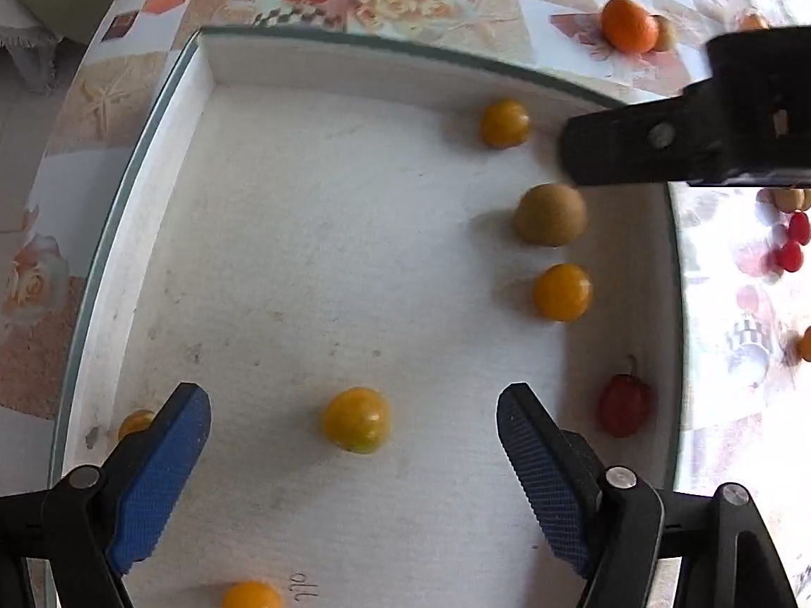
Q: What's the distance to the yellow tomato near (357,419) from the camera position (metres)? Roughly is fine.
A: It's roughly 0.13m from the lens.
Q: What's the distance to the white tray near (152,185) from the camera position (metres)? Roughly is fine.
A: It's roughly 0.15m from the lens.
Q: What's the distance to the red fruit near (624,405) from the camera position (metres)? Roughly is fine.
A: It's roughly 0.13m from the lens.
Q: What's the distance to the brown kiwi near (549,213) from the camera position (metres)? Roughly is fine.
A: It's roughly 0.15m from the lens.
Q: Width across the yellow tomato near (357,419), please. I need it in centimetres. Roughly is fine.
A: Just about 2cm.
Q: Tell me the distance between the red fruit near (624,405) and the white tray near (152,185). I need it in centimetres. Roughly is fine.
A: approx 20cm
